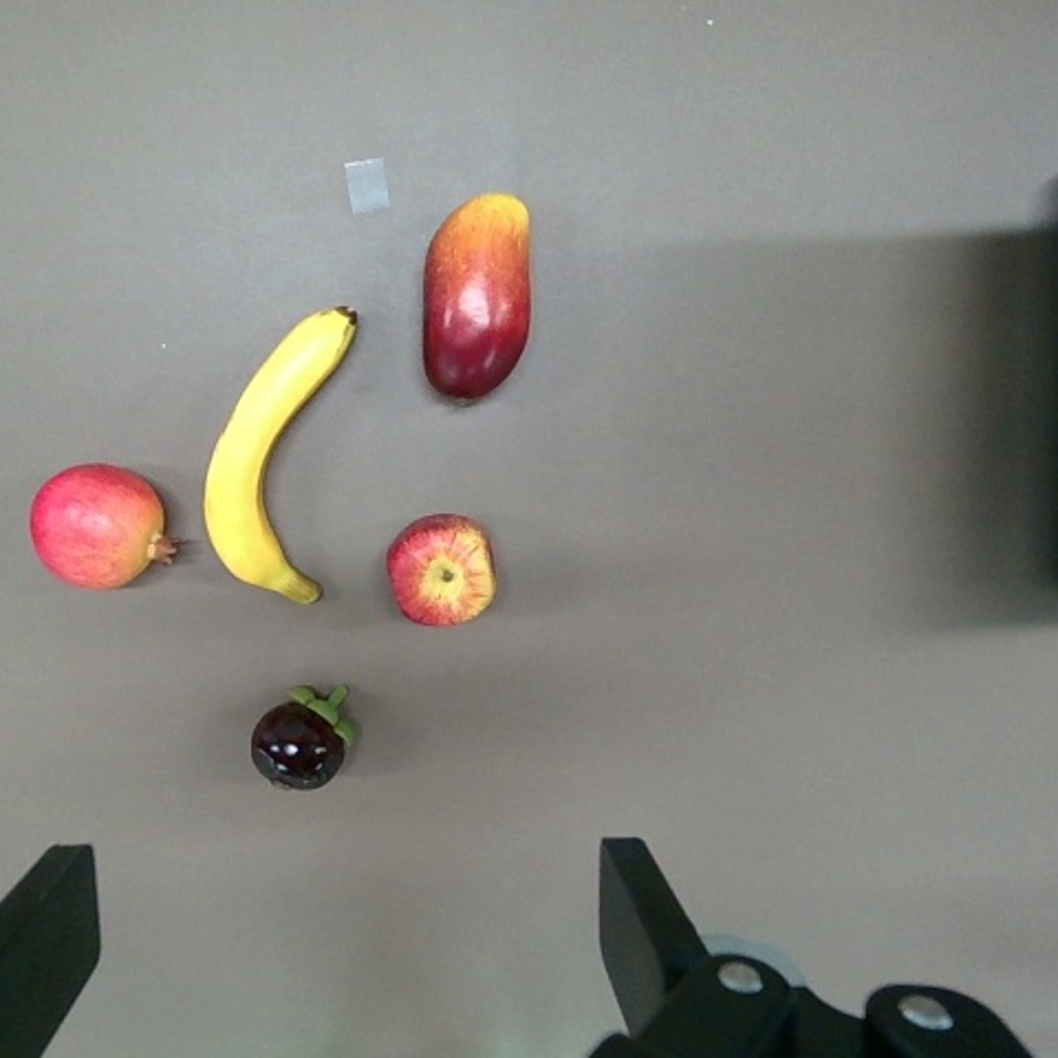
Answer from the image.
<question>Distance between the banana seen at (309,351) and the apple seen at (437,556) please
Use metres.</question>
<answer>0.145 m</answer>
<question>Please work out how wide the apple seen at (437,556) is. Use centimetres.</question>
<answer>6.4 cm</answer>
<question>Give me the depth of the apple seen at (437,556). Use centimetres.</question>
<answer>51.3 cm</answer>
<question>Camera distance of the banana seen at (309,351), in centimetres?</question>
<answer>51.2 cm</answer>
